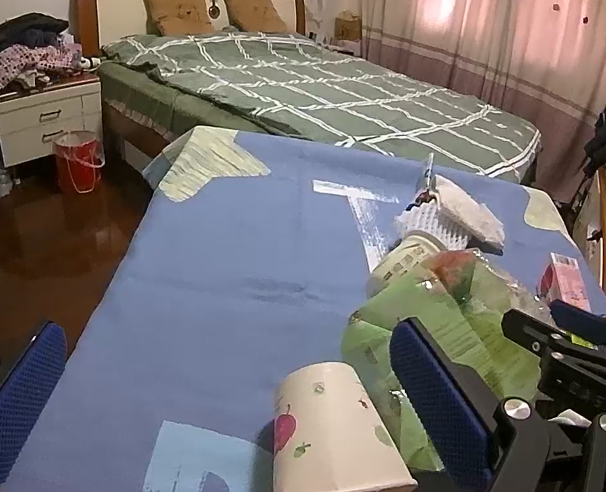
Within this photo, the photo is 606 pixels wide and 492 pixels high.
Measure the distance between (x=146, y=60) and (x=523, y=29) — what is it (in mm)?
2782

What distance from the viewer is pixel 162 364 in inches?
10.41

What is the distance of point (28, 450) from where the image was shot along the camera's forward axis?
0.584 ft

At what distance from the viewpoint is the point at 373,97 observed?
1809mm

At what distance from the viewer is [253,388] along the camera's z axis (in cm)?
26.7

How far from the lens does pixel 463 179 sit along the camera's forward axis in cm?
58.9

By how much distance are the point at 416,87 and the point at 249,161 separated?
2.028 m

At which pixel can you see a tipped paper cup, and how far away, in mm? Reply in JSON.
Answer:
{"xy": [336, 442], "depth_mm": 187}

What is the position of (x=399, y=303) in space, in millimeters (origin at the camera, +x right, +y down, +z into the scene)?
(70, 42, 279)

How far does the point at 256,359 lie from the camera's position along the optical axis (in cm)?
28.8

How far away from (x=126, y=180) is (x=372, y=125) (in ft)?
4.173

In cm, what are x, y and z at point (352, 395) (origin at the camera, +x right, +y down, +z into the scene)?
(3.1, 8.5, 21.7)

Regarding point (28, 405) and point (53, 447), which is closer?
point (28, 405)

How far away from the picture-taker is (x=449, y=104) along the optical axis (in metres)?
2.010

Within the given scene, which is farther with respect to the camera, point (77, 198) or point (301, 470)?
point (77, 198)

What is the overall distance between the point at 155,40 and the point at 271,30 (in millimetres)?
989

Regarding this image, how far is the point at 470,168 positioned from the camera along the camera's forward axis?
121.0 cm
